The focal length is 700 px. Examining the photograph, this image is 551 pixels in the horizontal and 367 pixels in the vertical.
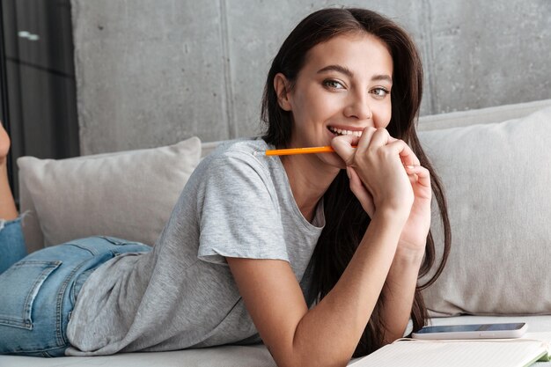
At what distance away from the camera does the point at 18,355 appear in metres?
1.66

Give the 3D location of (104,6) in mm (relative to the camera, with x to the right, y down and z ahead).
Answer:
(-761, -787, 3092)

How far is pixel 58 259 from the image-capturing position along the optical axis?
175 cm

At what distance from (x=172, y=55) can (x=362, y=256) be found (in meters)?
1.98

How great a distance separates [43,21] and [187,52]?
0.84 metres

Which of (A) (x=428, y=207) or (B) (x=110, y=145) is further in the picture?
(B) (x=110, y=145)

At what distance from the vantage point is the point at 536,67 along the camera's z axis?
233 centimetres

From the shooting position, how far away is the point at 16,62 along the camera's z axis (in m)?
3.20

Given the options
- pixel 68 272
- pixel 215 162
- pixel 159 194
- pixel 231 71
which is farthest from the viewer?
pixel 231 71

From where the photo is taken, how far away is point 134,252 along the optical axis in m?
1.95

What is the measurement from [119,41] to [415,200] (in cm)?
203

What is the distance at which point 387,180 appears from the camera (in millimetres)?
1230

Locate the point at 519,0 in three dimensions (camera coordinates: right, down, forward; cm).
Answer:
(83, -62, 236)

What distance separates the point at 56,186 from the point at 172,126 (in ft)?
2.54

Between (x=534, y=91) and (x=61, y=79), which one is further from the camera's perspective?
(x=61, y=79)

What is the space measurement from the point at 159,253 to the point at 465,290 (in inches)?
29.3

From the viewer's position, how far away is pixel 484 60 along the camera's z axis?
94.9 inches

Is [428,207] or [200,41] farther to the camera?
[200,41]

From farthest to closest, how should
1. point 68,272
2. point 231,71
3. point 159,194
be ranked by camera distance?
point 231,71 → point 159,194 → point 68,272

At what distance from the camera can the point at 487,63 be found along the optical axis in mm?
2406

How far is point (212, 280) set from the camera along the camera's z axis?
1.44m

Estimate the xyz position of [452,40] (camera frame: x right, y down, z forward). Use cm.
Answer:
(63, -51, 245)

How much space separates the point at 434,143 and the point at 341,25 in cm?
47
